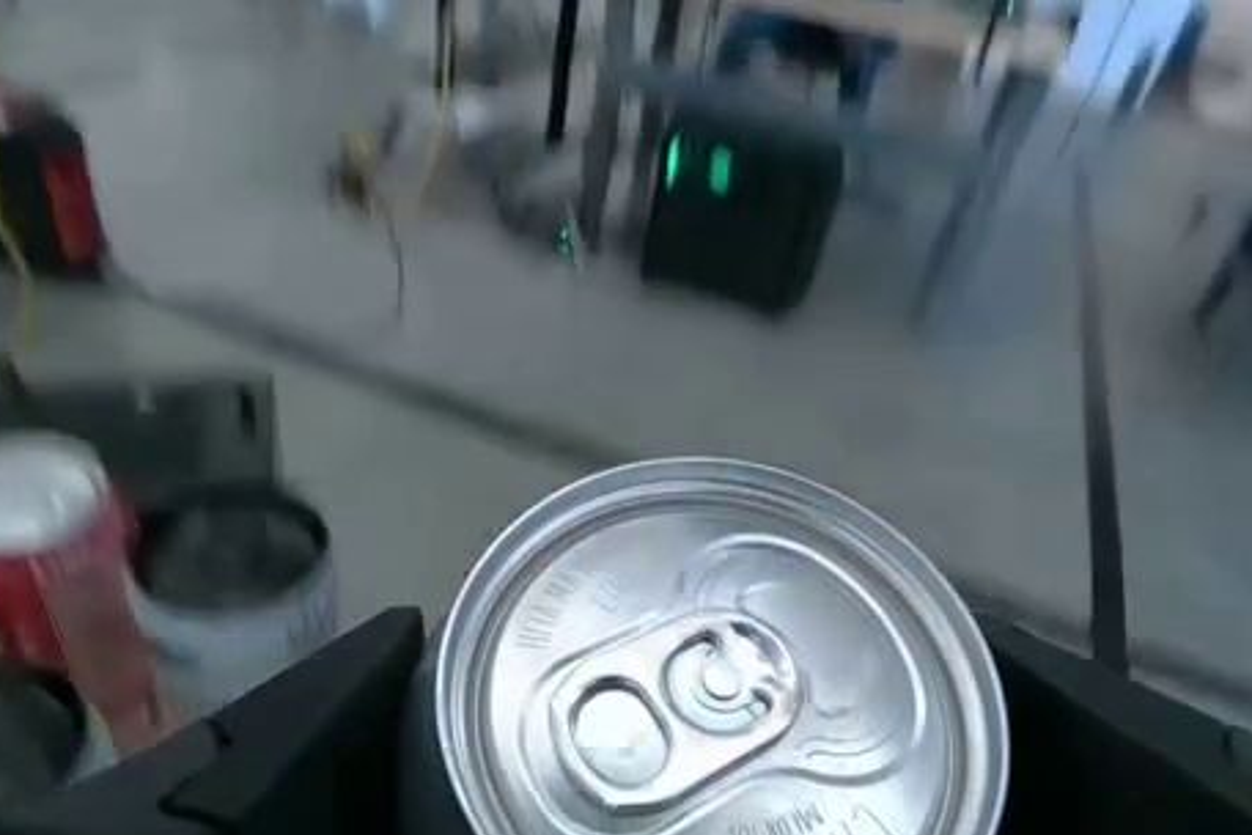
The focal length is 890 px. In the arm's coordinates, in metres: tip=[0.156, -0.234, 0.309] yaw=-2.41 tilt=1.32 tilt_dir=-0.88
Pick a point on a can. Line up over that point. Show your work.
Can: at (709, 753)
Spot straight below the gripper: (694, 651)
Offset right in the image ≈ -0.003 m
Offset up in the image ≈ -0.027 m
Image right, in the arm's axes = (cos(yaw), sin(yaw)) = (cos(-2.41), sin(-2.41)) = (-0.744, -0.668)
Image up, in the arm's axes = (-sin(yaw), cos(yaw)) = (0.668, -0.744)
Move = offset right × image right + offset up × image up = -0.003 × (-0.744, -0.668) + (-0.027) × (0.668, -0.744) = (-0.016, 0.022) m
Goal = tip + move = (0.156, -0.234) + (-0.016, 0.022) = (0.140, -0.212) m
Distance to move = √((-0.016)² + 0.022²) = 0.027 m
Lined up before moving (within 0.02 m)? 0.027 ≥ 0.02, so no
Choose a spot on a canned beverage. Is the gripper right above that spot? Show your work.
Canned beverage: at (232, 564)
Spot straight below the gripper: (694, 651)
Offset right in the image ≈ -0.105 m
Offset up in the image ≈ 0.115 m
Image right, in the arm's axes = (cos(yaw), sin(yaw)) = (cos(-2.41), sin(-2.41)) = (-0.744, -0.668)
Image up, in the arm's axes = (-sin(yaw), cos(yaw)) = (0.668, -0.744)
Move = offset right × image right + offset up × image up = -0.105 × (-0.744, -0.668) + 0.115 × (0.668, -0.744) = (0.155, -0.015) m
Goal = tip + move = (0.156, -0.234) + (0.155, -0.015) = (0.311, -0.249) m
Distance to move = √(0.155² + (-0.015)²) = 0.156 m
Lined up (within 0.02 m)? 0.156 ≥ 0.02, so no
